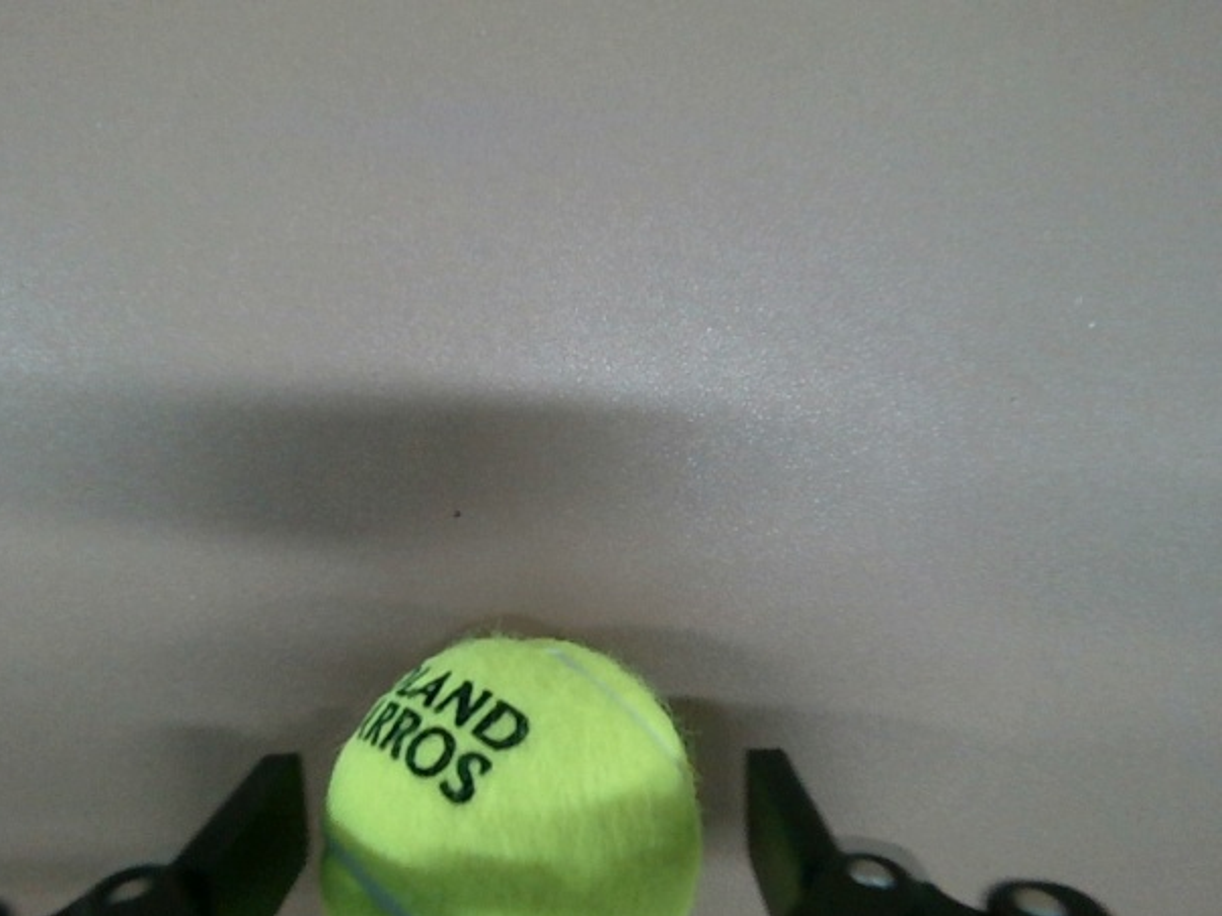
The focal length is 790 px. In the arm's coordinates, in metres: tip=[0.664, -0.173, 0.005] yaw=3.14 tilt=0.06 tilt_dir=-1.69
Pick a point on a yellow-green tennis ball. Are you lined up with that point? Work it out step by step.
Yellow-green tennis ball: at (513, 811)
Where the gripper would land: (526, 775)
Offset right in the image ≈ 0.001 m
Offset up in the image ≈ 0.017 m, after correcting for the viewing angle (in raw pixels, the point is below the landing spot)
Image right, in the arm's axes = (cos(yaw), sin(yaw)) = (cos(3.14), sin(3.14)) = (-1.000, 0.002)
Image up, in the arm's axes = (-sin(yaw), cos(yaw)) = (-0.002, -1.000)
Move = offset right * image right + offset up * image up = 0.001 * (-1.000, 0.002) + 0.017 * (-0.002, -1.000) = (-0.001, -0.017) m
Target = tip + move = (0.664, -0.173) + (-0.001, -0.017) = (0.663, -0.190) m
Distance to move = sqrt((-0.001)^2 + (-0.017)^2) = 0.017 m
Lined up (within 0.02 m)? 0.017 < 0.02, so yes
